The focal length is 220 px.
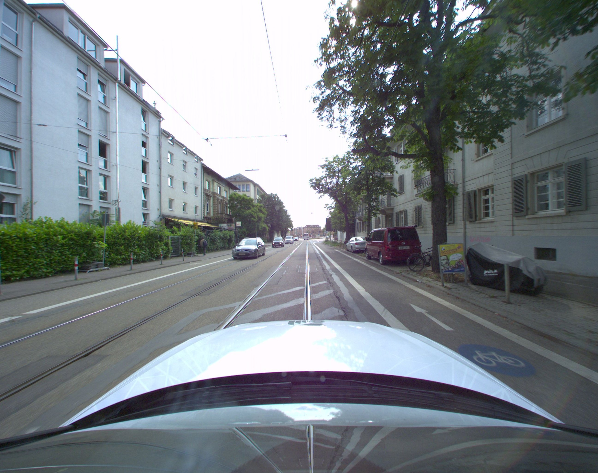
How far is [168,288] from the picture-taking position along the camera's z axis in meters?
6.83

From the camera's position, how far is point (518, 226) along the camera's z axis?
31.2 ft

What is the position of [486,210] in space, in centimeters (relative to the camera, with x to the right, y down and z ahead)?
(973, -127, 1185)

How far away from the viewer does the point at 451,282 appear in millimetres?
6928

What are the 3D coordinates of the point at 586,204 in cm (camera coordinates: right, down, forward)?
(908, -98, 717)

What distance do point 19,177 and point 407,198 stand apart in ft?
89.5

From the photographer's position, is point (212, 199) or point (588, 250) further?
point (212, 199)

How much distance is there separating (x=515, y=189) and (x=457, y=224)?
14.4 ft

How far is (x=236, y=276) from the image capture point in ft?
28.9

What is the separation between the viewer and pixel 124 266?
13.0 meters

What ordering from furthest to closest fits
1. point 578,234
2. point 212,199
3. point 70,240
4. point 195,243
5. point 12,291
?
point 212,199 > point 195,243 > point 70,240 > point 578,234 > point 12,291

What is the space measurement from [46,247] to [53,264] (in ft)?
2.56

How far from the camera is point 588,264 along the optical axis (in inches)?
280

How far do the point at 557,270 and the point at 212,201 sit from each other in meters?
41.7

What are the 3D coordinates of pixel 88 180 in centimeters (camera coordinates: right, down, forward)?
(-1678, -423, 1745)

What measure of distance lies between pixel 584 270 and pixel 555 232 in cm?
152

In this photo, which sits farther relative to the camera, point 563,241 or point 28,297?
point 563,241

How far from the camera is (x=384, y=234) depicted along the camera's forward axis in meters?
11.5

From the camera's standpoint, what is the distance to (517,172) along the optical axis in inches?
374

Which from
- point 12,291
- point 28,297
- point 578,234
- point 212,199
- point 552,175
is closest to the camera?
point 28,297

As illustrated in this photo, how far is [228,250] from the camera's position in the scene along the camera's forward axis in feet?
97.2

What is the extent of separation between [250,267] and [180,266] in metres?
4.65
